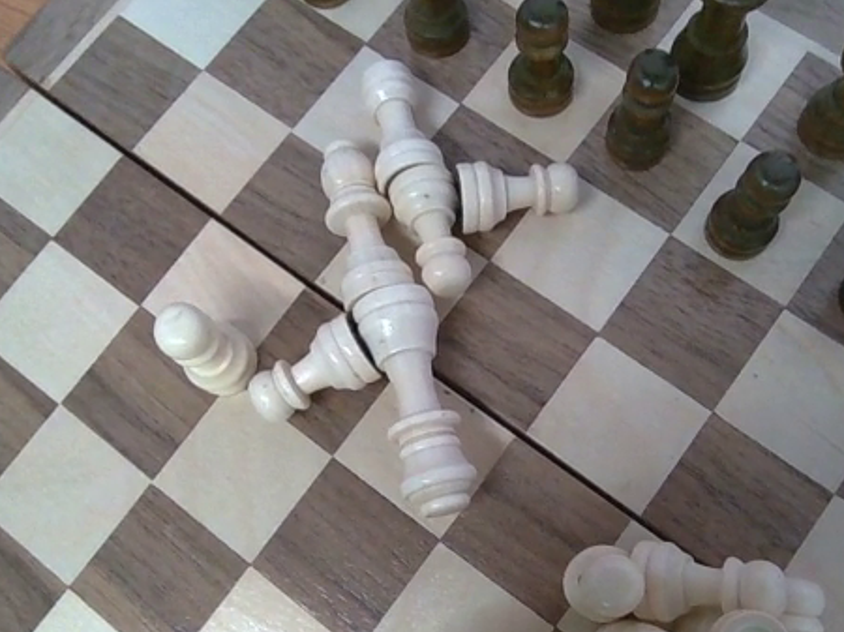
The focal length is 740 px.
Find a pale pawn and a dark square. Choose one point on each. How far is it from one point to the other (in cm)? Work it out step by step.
Pale pawn: pixel (218, 361), depth ~ 15.8 cm
Dark square: pixel (347, 550), depth ~ 16.1 cm
Gap across the image ~ 5.0 cm
Depth gap = 16.1 - 15.8 = 0.3 cm
Distance = sqrt(gap across the image**2 + depth gap**2) = sqrt(5.0**2 + 0.3**2) = 5.0 cm
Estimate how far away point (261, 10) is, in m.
0.190
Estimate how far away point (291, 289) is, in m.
0.173
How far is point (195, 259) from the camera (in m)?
0.177
